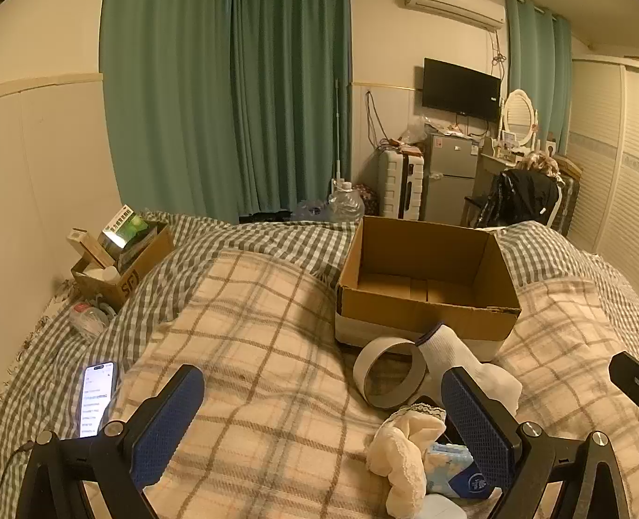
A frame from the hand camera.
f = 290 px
Operator: Compute the depth difference, the smaller carton located at x=123, y=266 minus the cream scrunchie located at x=403, y=457.
Robot: It's 291 mm deeper.
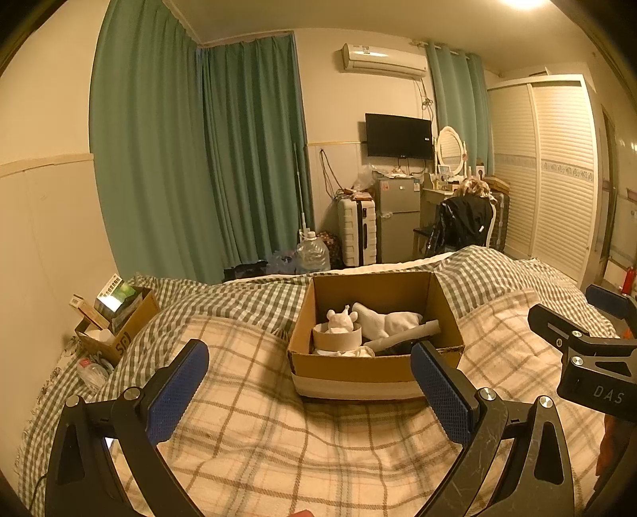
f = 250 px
Operator: Compute the depth difference, the white plush animal located at x=392, y=321 minus point x=214, y=376.
Robot: It's 78 mm deeper.
